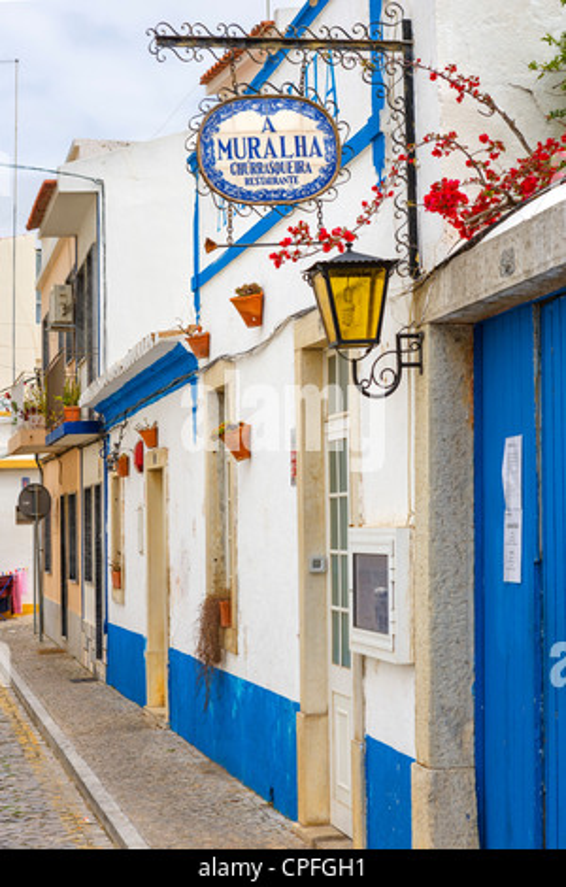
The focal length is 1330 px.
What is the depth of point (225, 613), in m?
10.00
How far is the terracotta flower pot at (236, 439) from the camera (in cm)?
940.6
